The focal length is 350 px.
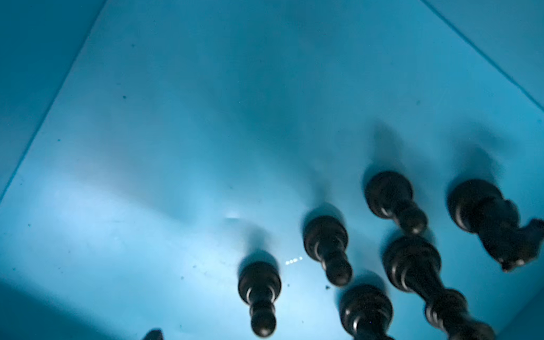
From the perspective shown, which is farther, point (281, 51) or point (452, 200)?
point (452, 200)

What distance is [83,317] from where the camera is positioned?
13.2 cm

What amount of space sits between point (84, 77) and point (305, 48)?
0.223ft

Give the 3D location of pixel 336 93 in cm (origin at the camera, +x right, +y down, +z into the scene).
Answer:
(2.0, -2.3, 11.4)

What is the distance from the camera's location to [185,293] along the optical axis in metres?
0.133

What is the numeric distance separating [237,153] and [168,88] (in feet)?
0.096

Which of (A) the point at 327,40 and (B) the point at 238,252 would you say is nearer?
(A) the point at 327,40

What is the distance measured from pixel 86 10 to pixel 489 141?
131 millimetres

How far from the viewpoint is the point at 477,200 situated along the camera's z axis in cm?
12.2

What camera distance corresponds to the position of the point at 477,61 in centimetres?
11.5

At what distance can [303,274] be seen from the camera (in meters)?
0.135

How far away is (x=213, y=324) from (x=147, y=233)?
4.3 cm

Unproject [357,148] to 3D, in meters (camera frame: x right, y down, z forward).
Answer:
(0.028, -0.007, 0.121)

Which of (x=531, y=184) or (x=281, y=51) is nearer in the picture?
(x=281, y=51)

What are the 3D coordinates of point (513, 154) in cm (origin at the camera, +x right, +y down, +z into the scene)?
(8.3, -0.6, 12.7)

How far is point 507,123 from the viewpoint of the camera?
0.123 m

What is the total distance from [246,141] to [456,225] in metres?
0.082

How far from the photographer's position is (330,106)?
11.5cm

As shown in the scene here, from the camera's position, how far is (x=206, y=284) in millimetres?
133

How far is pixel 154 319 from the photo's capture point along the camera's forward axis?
13.5 cm
